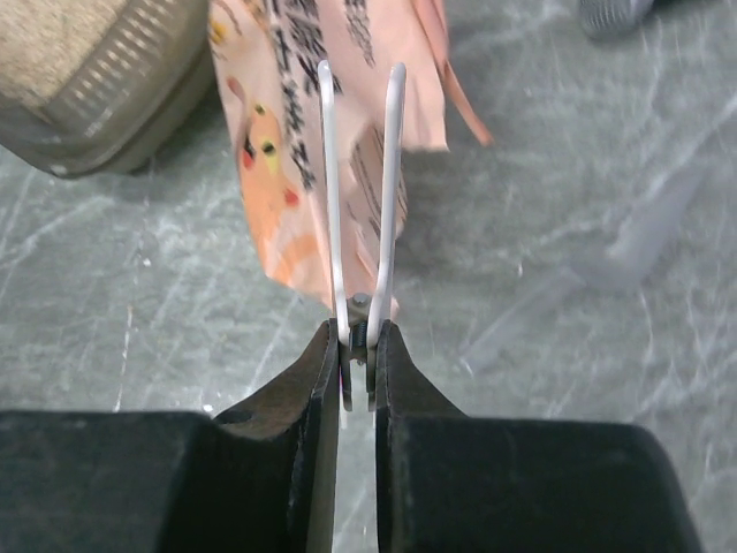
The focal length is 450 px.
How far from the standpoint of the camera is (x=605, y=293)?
0.365 meters

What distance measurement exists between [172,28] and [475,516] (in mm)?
406

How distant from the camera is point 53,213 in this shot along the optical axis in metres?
0.425

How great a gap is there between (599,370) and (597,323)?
38 millimetres

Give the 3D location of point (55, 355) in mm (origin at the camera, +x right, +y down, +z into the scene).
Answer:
(-296, 75, 413)

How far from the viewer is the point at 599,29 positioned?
0.372m

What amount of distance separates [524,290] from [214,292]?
0.267 metres

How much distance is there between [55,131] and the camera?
340 mm

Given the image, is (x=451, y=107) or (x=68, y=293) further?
(x=68, y=293)

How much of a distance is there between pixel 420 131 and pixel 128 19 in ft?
0.847

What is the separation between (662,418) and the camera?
0.353 metres

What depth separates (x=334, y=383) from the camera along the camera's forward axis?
107 millimetres

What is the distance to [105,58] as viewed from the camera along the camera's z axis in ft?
1.151

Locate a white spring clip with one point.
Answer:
[387,196]

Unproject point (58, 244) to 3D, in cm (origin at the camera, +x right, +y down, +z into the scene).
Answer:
(-30.0, -2.8, 42.2)

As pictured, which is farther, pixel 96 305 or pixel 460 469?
pixel 96 305

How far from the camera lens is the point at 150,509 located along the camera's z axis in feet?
0.104
